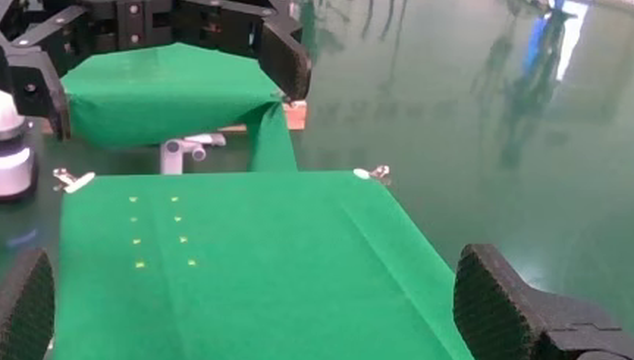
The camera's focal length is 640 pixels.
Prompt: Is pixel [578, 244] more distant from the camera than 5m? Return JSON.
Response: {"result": false}

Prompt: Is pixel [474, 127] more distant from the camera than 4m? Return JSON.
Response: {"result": false}

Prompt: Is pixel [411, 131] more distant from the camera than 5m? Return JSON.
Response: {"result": false}

